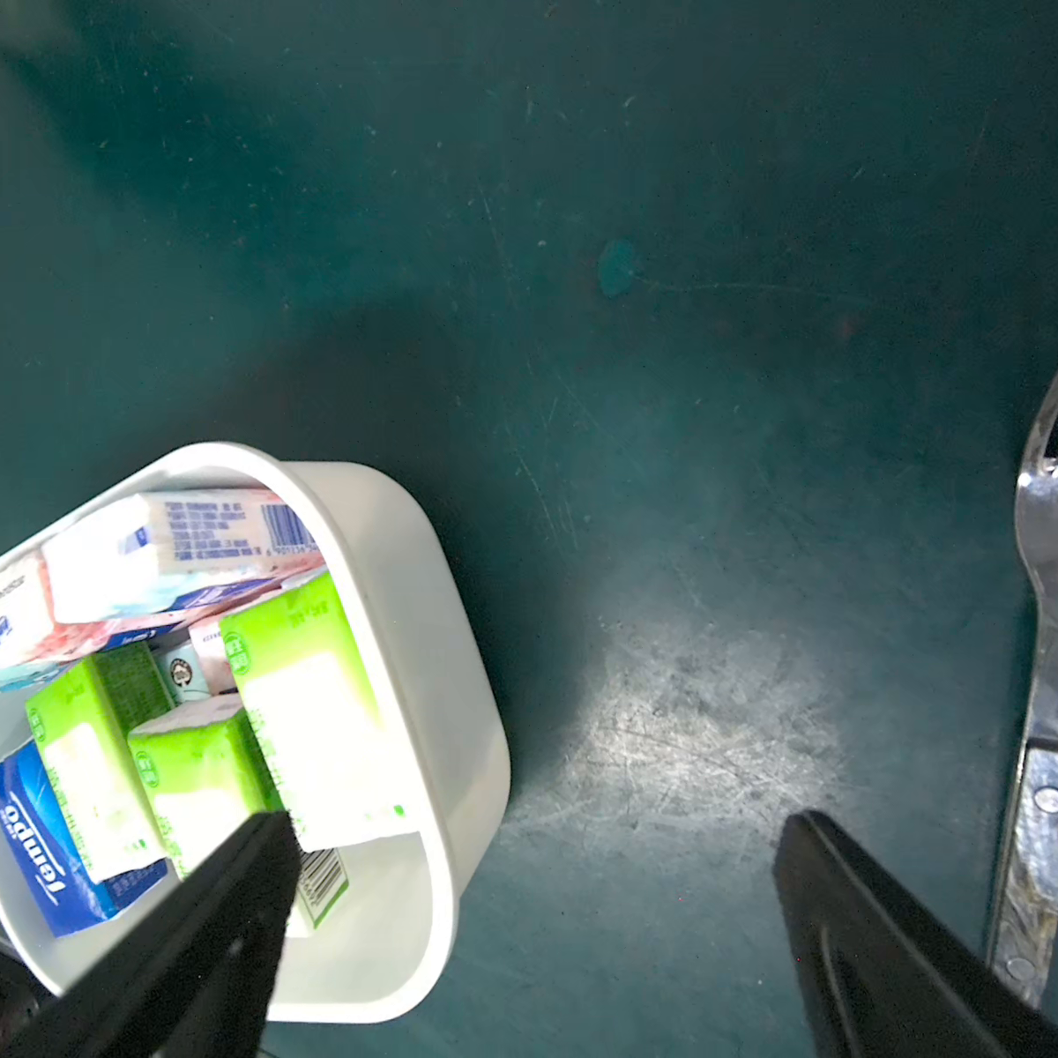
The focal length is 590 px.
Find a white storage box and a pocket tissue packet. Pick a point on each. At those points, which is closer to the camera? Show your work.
White storage box: at (361, 972), depth: about 18.5 cm
Pocket tissue packet: at (78, 901), depth: about 24.2 cm
Comparison: 18.5 < 24.2
Closer to the camera: white storage box
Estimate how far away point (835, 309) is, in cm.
16.3
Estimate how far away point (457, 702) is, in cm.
18.9
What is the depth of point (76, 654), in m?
0.22
